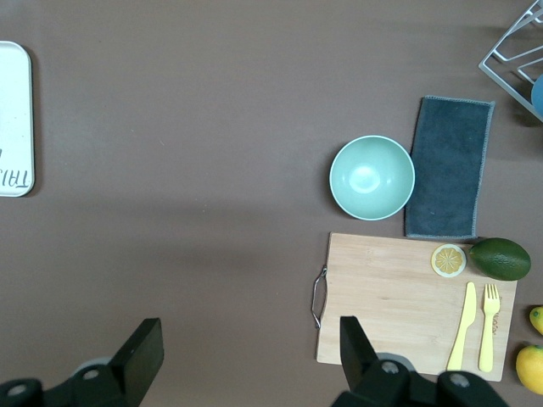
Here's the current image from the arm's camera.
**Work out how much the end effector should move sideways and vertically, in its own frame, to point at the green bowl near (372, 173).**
It's 7.1 in right and 2.6 in up in the gripper's frame.

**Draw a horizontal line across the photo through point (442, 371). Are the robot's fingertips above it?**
Yes.

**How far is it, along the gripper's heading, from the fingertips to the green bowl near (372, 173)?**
Roughly 15.7 in ahead of the tips.

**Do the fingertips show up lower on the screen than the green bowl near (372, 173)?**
Yes.

